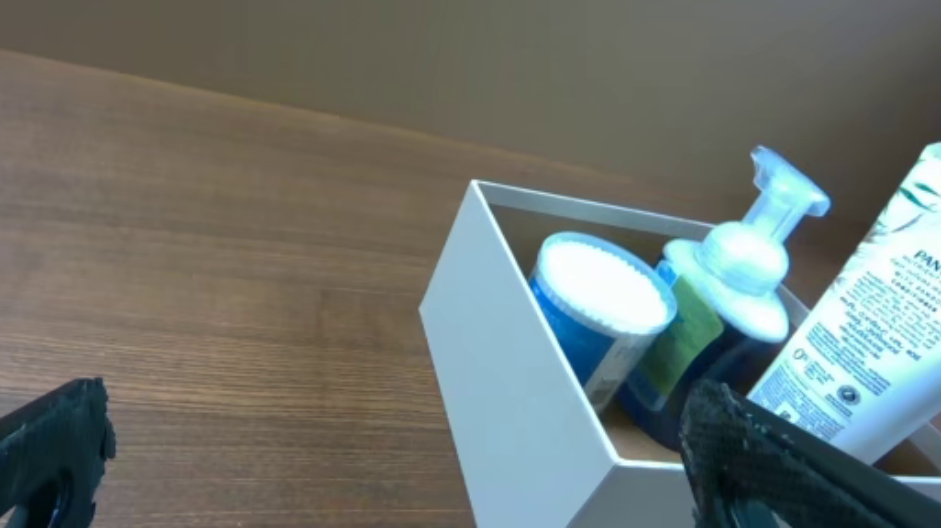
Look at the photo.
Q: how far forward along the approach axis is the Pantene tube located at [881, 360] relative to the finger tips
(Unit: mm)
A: The approach-axis offset between the TCP and the Pantene tube located at [881, 360] is 119 millimeters.
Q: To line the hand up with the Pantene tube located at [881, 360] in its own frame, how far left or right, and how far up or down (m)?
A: In the end effector's frame, pointing the fingers straight at the Pantene tube located at [881, 360] calls for a shift of 0.200 meters to the right and 0.094 meters down.
